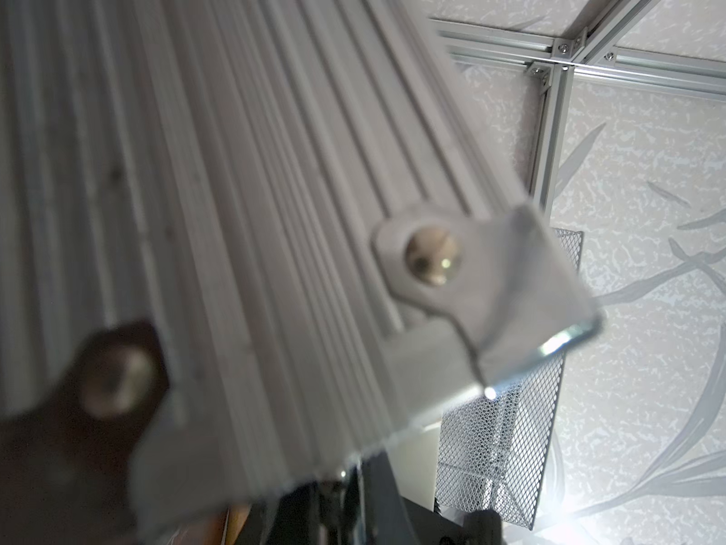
Point (664, 355) has a depth from the camera of 47.9 cm.
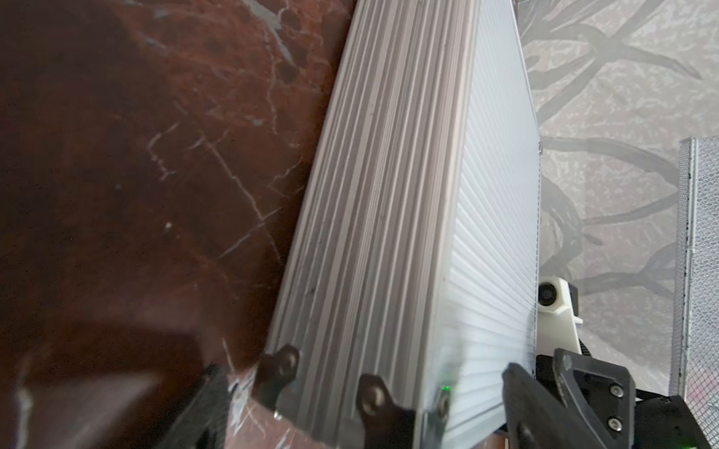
Point (60, 3) has a depth from the camera of 7.4 cm.
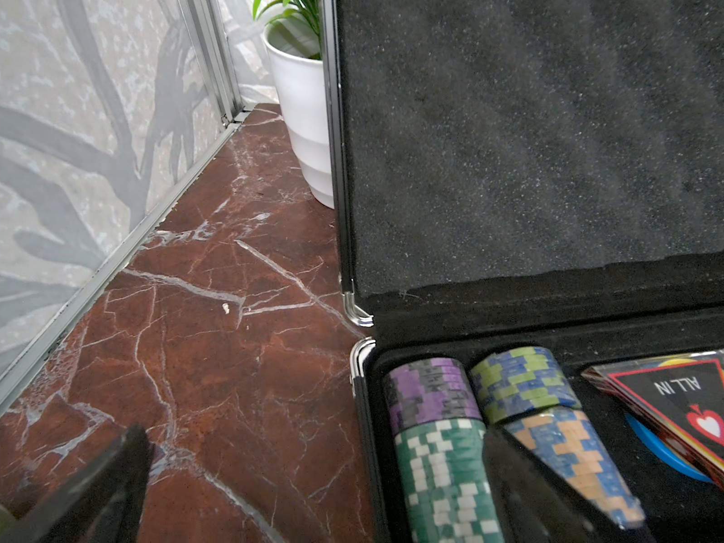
Point (521, 268) has a depth from the camera of 17.3 cm.
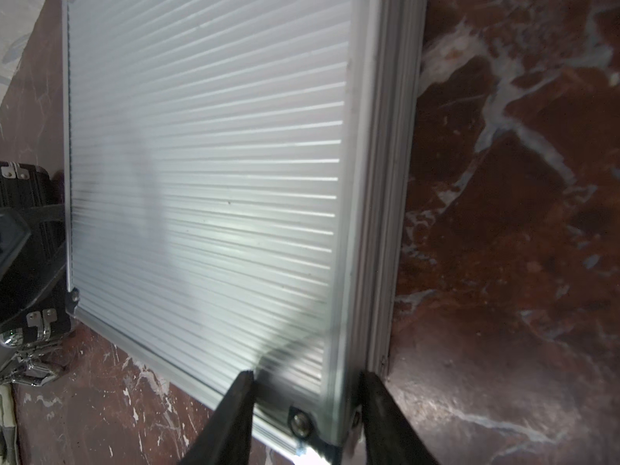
Point (488, 218) has a depth from the camera of 11.2 cm.
